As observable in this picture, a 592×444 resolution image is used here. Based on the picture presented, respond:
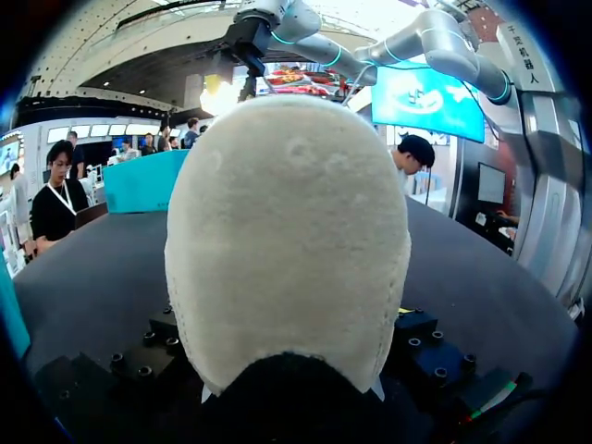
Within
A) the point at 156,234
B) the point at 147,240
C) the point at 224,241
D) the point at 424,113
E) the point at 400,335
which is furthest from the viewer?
the point at 424,113

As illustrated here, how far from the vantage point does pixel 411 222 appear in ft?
1.104

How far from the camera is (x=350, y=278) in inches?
1.66

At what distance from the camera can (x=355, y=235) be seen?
0.042 metres

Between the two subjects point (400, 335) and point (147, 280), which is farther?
point (147, 280)

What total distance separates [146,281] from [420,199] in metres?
2.195

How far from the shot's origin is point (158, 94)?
13.829ft

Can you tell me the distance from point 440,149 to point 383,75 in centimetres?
188.1

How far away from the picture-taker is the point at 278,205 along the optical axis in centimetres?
4.0

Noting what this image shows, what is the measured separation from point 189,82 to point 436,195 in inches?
274.66

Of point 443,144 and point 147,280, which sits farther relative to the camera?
point 443,144

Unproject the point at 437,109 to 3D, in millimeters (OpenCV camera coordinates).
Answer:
(1165, -950, 1051)

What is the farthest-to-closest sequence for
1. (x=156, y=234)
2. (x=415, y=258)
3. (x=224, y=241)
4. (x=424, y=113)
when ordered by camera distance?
(x=424, y=113)
(x=156, y=234)
(x=415, y=258)
(x=224, y=241)

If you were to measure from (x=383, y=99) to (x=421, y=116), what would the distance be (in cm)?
35.2

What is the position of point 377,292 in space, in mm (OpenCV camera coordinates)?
(20, 16, 43)

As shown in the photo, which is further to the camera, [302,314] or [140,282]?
[140,282]

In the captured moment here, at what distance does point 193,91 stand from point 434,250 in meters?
6.956

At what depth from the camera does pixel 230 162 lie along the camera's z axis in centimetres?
3.9

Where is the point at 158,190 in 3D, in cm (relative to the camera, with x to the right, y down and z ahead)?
(-31.3, -8.4, 36.8)

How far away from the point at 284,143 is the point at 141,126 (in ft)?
23.737

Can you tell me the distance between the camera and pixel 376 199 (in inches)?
1.65

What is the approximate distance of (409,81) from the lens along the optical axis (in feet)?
3.548

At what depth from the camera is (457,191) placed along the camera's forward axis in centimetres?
124.4
